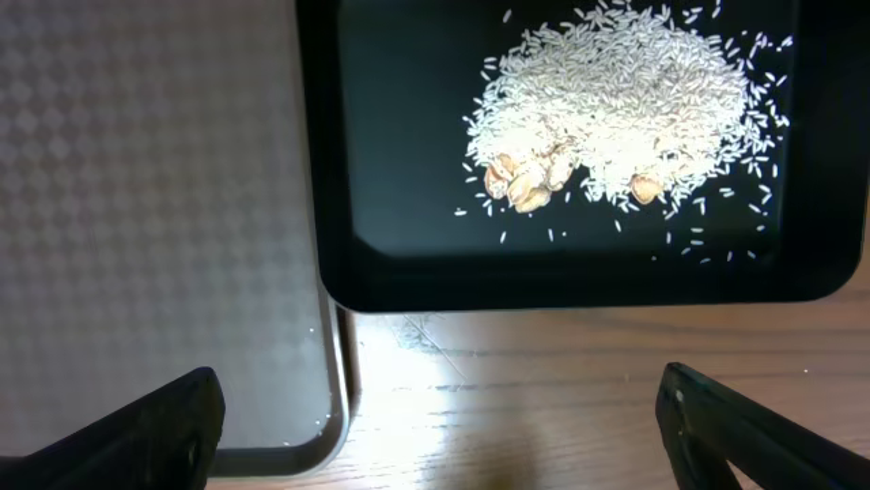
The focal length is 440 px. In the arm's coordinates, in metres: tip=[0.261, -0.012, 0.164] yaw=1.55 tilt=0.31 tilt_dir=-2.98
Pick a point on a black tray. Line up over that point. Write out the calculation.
Black tray: at (408, 271)
Spot straight below the gripper: (448, 264)
Error right in the picture ≈ -0.024 m
Error up in the picture ≈ -0.004 m
Picture right, in the arm's axes = (cos(yaw), sin(yaw)) = (cos(1.55), sin(1.55)) = (0.021, 1.000)
Picture up, in the arm's axes = (-sin(yaw), cos(yaw)) = (-1.000, 0.021)
Move = error right × picture right + error up × picture up = -0.024 × (0.021, 1.000) + (-0.004) × (-1.000, 0.021) = (0.003, -0.024) m
Target = tip + move = (0.261, -0.012) + (0.003, -0.024) = (0.264, -0.036) m
Distance to move = √(0.003² + (-0.024)²) = 0.024 m
Lined up to begin with (within 0.02 m)? 0.024 ≥ 0.02, so no
